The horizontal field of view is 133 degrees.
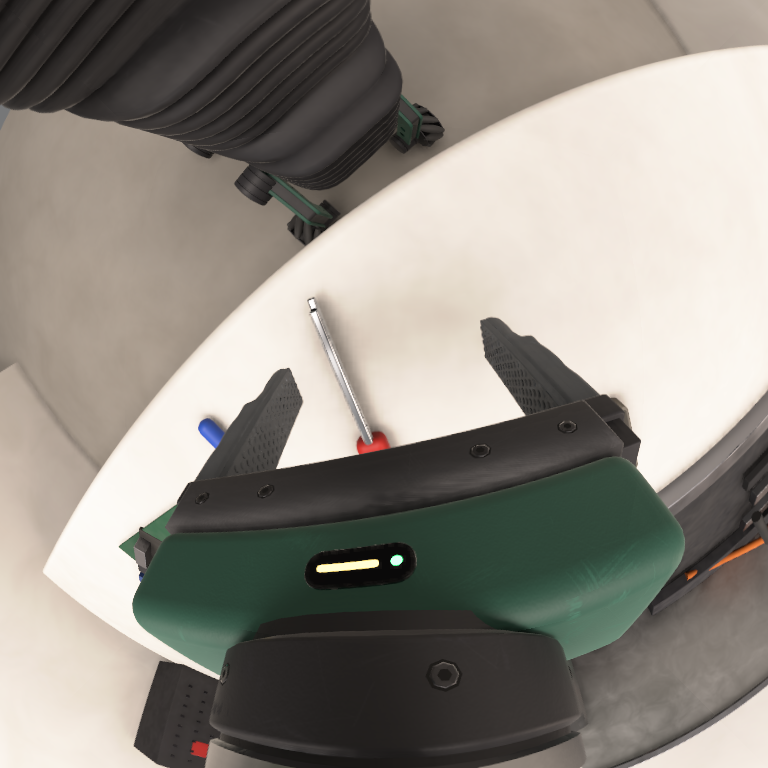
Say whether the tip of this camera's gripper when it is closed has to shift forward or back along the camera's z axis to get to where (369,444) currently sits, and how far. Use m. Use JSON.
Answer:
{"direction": "forward", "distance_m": 0.071}

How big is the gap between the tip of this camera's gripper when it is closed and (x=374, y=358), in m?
0.059

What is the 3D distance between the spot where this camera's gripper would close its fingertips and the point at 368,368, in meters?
0.064

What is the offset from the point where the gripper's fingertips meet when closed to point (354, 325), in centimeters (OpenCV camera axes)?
(-2.3, -2.9, 4.7)

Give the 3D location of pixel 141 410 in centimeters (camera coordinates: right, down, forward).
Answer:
(-100.4, 11.0, 111.2)

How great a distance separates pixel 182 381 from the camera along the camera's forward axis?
0.827 ft

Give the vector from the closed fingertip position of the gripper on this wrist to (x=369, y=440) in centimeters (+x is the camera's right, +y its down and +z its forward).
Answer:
(-1.3, 5.6, 7.0)

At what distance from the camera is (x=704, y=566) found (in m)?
0.401

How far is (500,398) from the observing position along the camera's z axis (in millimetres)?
259

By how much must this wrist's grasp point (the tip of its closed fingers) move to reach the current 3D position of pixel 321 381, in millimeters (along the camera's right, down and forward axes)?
(-50, 10, 67)

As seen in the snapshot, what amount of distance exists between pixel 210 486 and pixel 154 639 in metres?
1.257

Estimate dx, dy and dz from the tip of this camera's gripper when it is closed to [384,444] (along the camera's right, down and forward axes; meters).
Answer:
(-0.002, 0.060, 0.073)

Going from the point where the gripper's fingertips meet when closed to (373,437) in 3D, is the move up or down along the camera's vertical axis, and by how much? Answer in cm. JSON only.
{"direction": "down", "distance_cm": 5.5}

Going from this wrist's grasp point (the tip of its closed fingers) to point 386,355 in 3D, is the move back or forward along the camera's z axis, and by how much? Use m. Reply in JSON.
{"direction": "forward", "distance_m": 0.057}

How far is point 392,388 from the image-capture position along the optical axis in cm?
25.5

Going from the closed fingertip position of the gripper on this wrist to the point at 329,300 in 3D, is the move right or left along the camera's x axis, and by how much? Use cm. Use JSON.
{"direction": "left", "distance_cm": 4.0}

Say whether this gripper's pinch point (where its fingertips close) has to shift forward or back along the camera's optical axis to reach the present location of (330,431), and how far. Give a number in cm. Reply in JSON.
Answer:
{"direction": "forward", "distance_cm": 8.8}

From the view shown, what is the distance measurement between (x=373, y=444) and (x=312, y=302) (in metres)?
0.118

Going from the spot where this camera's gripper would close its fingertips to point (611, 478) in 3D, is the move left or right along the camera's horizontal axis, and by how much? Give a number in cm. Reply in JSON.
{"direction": "right", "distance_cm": 3.9}
